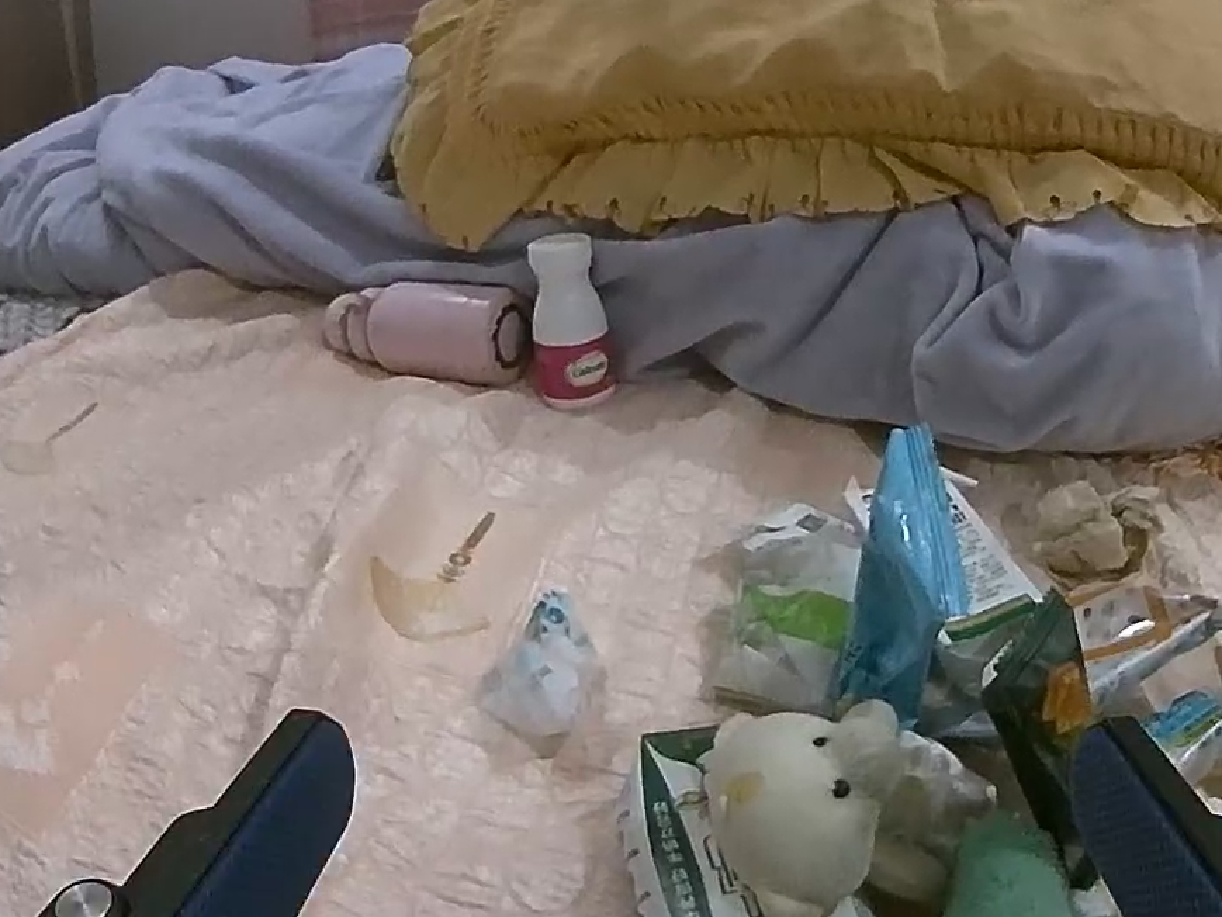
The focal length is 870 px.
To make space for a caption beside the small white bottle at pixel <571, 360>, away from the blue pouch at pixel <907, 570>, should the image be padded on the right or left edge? left
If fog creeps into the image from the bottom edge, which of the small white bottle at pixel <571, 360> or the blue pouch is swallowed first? the blue pouch
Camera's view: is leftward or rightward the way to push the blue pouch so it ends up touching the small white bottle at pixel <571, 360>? leftward
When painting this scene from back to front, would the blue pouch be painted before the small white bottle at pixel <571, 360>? no
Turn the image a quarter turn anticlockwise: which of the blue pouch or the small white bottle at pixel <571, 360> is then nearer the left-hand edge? the small white bottle
